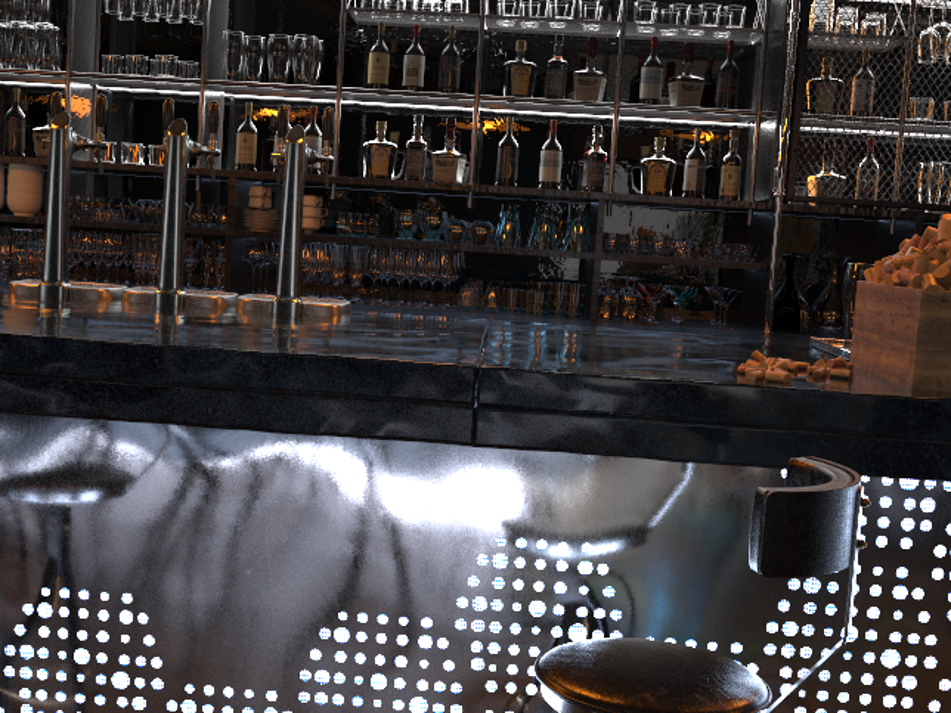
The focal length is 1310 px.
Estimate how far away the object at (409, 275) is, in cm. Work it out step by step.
Opposite edges: (408, 249), (412, 302)
Real size ≈ 22.2 cm
Apparent size = sqrt((412 - 408)^2 + (302 - 249)^2) = 53 px
Distance from the camera = focal length * real size / apparent size = 1310 * 22.2 / 53 = 548.7 cm
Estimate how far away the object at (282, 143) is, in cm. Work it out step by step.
Opposite edges: (286, 104), (277, 173)
Real size ≈ 29.3 cm
Apparent size = sqrt((286 - 277)^2 + (173 - 104)^2) = 70 px
Distance from the camera = focal length * real size / apparent size = 1310 * 29.3 / 70 = 548.3 cm
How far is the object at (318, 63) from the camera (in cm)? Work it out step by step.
Opposite edges: (316, 36), (316, 85)
Real size ≈ 20.4 cm
Apparent size = 85 - 36 = 49 px
Distance from the camera = focal length * real size / apparent size = 1310 * 20.4 / 49 = 545.4 cm
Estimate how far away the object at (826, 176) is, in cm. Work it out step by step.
Opposite edges: (827, 143), (827, 199)
Real size ≈ 23.3 cm
Apparent size = 199 - 143 = 56 px
Distance from the camera = focal length * real size / apparent size = 1310 * 23.3 / 56 = 545.1 cm
